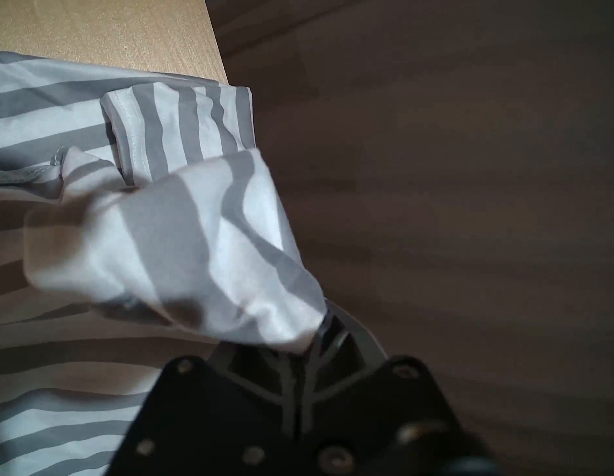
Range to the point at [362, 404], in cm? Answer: 6.8cm
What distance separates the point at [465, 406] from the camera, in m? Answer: 0.972m
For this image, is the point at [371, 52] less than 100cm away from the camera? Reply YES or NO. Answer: YES
